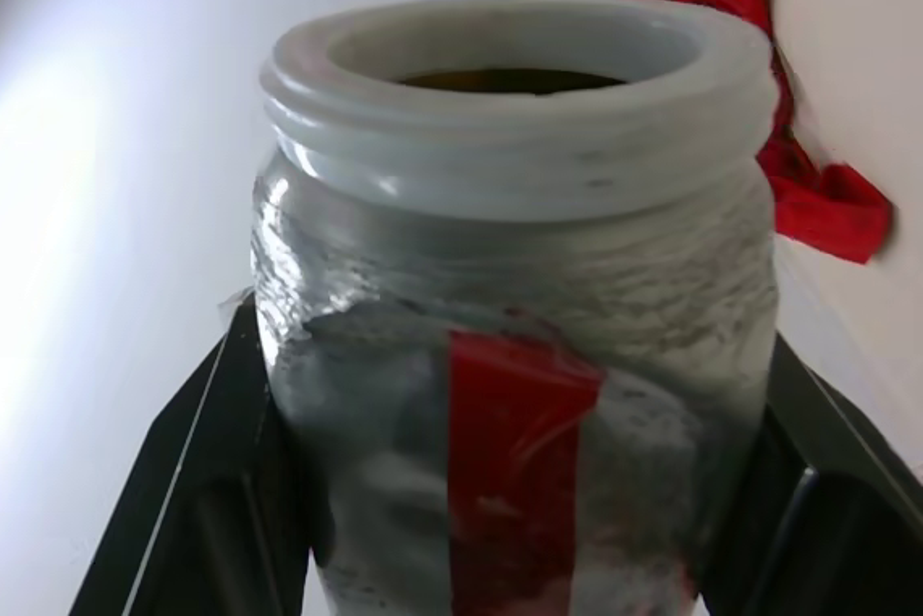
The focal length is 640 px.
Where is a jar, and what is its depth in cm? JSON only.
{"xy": [514, 288], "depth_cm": 5.4}
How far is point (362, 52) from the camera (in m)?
0.064
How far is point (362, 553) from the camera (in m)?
0.066
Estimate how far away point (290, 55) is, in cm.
6.1
